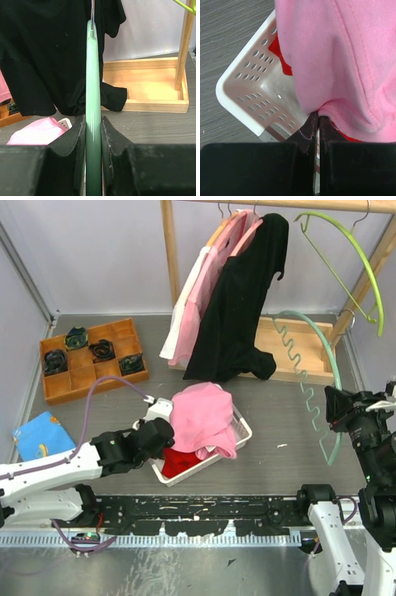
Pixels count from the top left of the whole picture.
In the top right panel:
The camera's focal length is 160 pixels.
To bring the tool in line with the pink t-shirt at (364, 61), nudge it right.
